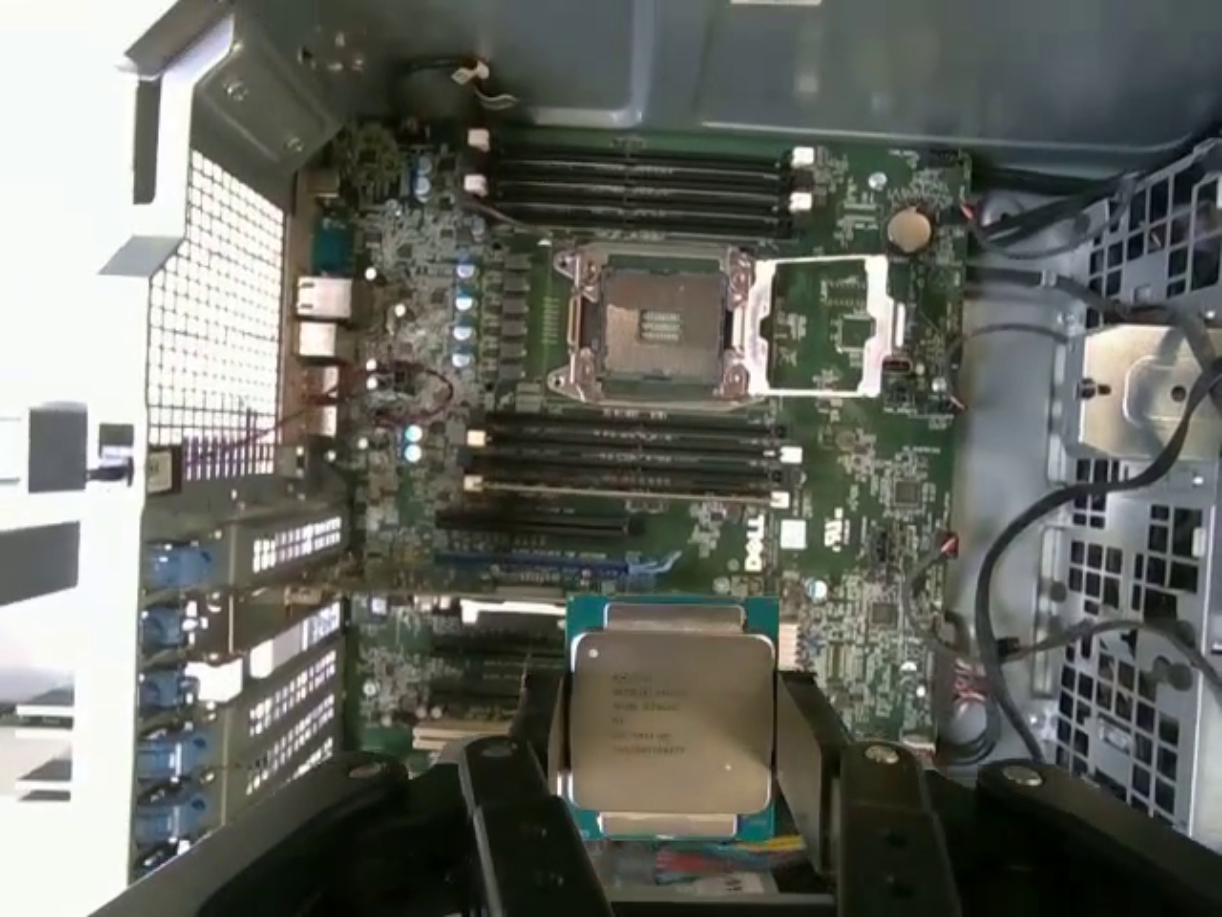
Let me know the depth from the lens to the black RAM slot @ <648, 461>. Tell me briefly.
35.6 centimeters.

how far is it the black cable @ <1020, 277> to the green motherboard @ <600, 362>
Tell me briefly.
Looks like 21.4 centimeters.

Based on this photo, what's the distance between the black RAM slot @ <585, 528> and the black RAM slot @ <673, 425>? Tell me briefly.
6.3 centimeters

